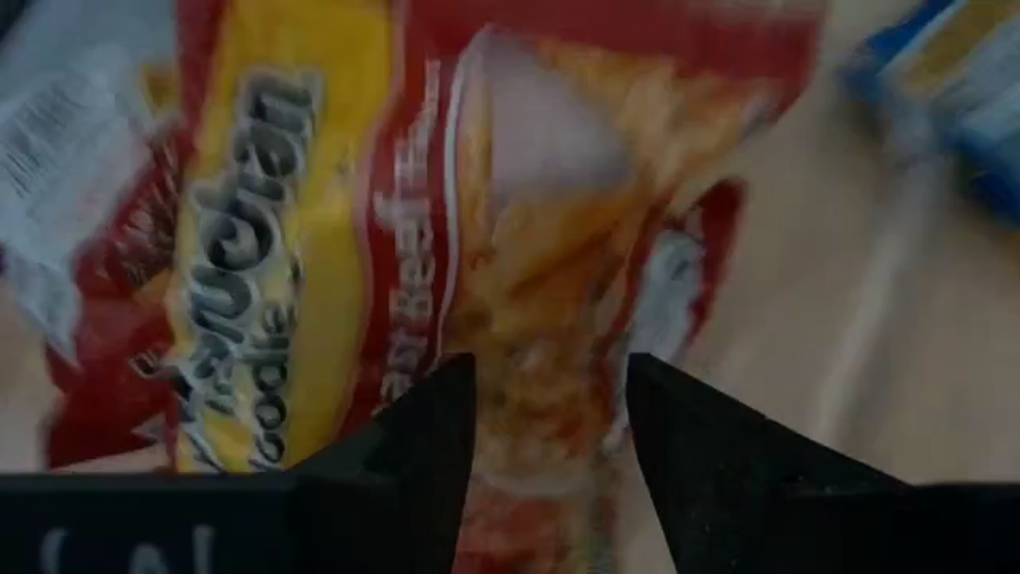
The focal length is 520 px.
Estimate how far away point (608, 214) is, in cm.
9.5
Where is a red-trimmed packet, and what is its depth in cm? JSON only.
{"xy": [455, 145], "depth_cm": 8.9}
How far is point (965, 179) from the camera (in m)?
0.19
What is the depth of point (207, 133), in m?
0.09
